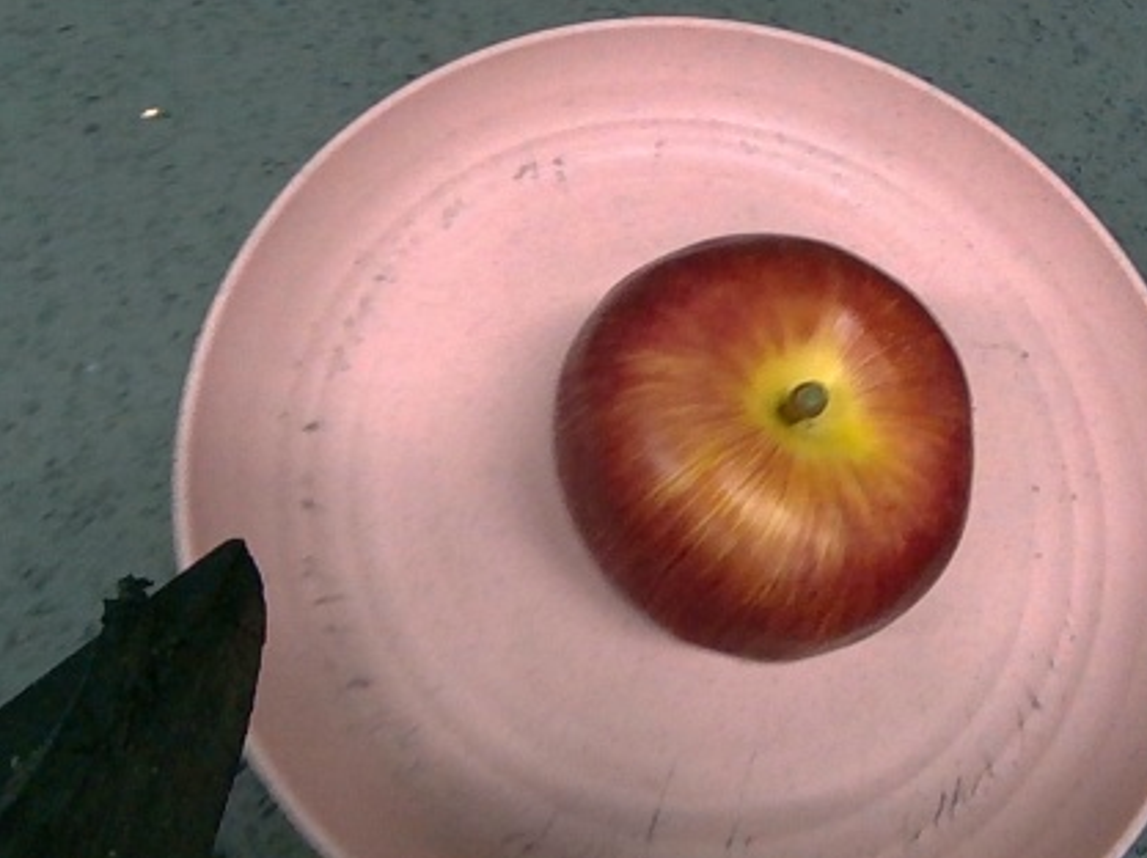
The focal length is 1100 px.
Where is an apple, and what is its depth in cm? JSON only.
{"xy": [760, 397], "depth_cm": 18.5}
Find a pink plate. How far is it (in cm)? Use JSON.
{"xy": [645, 826], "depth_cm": 22.0}
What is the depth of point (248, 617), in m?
0.097
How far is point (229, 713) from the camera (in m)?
0.093
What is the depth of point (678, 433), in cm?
18.3
